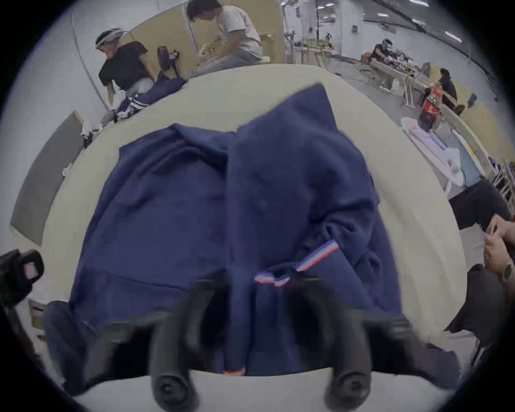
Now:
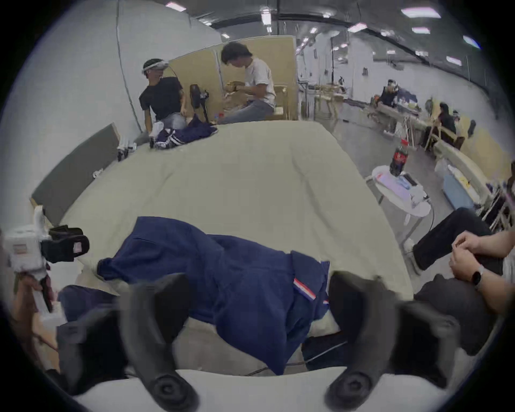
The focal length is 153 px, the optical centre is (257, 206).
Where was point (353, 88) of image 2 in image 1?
[342, 45]
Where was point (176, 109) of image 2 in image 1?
[141, 76]
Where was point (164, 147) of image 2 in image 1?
[126, 117]
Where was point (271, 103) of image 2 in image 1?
[254, 51]
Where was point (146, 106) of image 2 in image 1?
[107, 81]
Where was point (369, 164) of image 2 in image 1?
hidden
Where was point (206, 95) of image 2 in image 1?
[176, 54]
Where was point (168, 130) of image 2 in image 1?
[131, 98]
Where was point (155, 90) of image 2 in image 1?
[115, 62]
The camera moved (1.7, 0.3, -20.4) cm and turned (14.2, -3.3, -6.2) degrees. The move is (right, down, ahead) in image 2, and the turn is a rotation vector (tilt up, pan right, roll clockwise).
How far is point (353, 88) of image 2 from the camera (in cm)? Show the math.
Match in image 1: (342, 45)
Lens distortion: too large to triangulate
Estimated depth ≈ 456.8 cm
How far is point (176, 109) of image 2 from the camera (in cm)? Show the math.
Match in image 1: (141, 76)
Lens distortion: too large to triangulate
Estimated depth ≈ 126.9 cm
